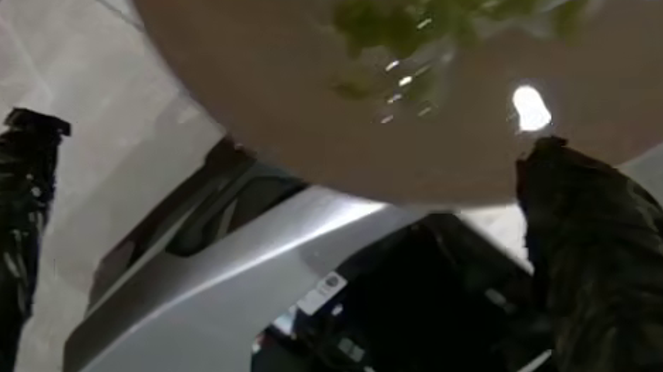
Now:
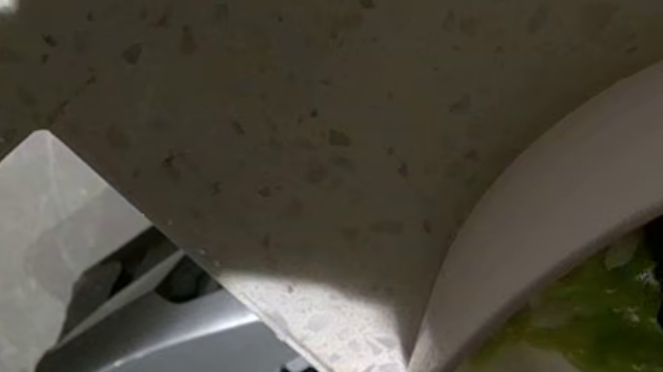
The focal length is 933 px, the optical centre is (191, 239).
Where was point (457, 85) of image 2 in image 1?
out of view
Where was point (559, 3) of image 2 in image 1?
out of view
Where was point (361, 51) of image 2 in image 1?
out of view
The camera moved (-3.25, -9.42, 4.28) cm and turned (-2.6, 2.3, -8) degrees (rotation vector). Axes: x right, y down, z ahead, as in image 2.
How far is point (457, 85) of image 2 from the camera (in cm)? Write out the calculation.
Match in image 1: out of view, so can't triangulate
Estimated depth ≈ 12.9 cm
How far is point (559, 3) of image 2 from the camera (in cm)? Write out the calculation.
Match in image 1: out of view, so can't triangulate
Estimated depth ≈ 12.0 cm
